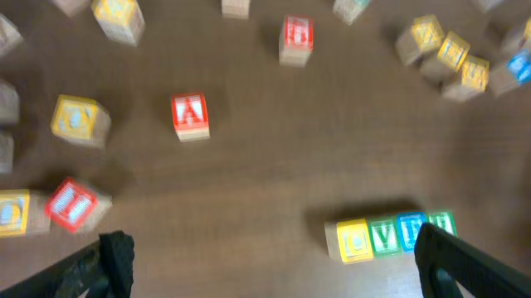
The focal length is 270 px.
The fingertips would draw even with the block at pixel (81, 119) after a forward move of 0.14 m.
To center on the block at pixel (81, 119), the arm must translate left.
